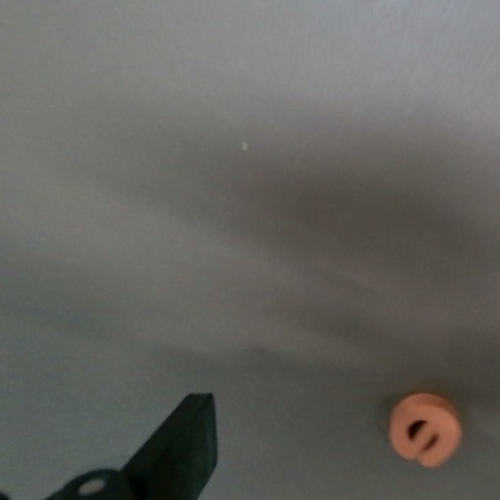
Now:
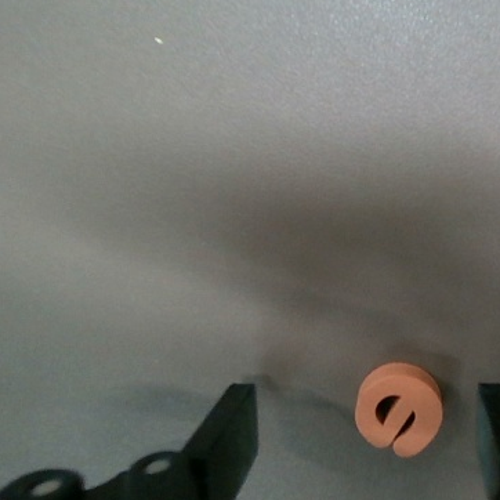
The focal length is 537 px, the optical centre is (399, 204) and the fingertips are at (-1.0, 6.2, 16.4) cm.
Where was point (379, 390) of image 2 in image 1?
[411, 415]
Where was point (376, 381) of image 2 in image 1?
[409, 408]
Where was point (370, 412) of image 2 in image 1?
[402, 430]
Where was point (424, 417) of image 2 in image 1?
[445, 438]
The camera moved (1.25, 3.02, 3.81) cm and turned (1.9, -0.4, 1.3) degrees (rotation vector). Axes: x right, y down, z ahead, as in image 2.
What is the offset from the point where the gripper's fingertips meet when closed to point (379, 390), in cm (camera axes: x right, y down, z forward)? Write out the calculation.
Match in image 1: (411, 415)
Lens distortion: small
With the camera's turn undone = (411, 415) rotated by (-1.9, 0.4, -1.3) degrees = (420, 436)
Shift in y = 436 - 390 = 46 px
Pixels from centre = 436 - 204 = 232 px
Depth = (focal length * move down - pixels from centre * move ahead) / shift = (537 * 3.02 - 232 * 3.81) / 46 = (1621.74 - 883.92) / 46 = 737.82 / 46 = 16.0 cm
Right of the camera = (x - centre x) * depth / focal length = (379 - 399) * 16.0 / 537 = -0.6 cm
Down from the camera = (y - centre y) * depth / focal length = (390 - 204) * 16.0 / 537 = 5.5 cm
From the fingertips = (right, down, depth) - fingertips = (-0.6, 5.5, 16.0) - (-1.0, 6.2, 16.4) = (0.4, -0.7, -0.4) cm
Is that point where the fingertips would close? yes
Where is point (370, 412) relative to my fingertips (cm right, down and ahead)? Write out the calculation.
Match in image 1: (402, 430)
Lens distortion: small
With the camera's turn undone = (402, 430) rotated by (-1.9, 0.4, -1.3) degrees = (411, 451)
Shift in x = 411 - 370 = 41 px
Pixels from centre = 411 - 399 = 12 px
Depth = (focal length * move right - pixels from centre * move ahead) / shift = (537 * 1.25 - 12 * 3.81) / 41 = (671.25 - 45.72) / 41 = 625.53 / 41 = 15.3 cm
Right of the camera = (x - centre x) * depth / focal length = (370 - 399) * 15.3 / 537 = -0.8 cm
Down from the camera = (y - centre y) * depth / focal length = (412 - 204) * 15.3 / 537 = 5.9 cm
From the fingertips = (right, down, depth) - fingertips = (-0.8, 5.9, 15.3) - (-1.0, 6.2, 16.4) = (0.2, -0.3, -1.1) cm
Is that point where the fingertips would close? yes
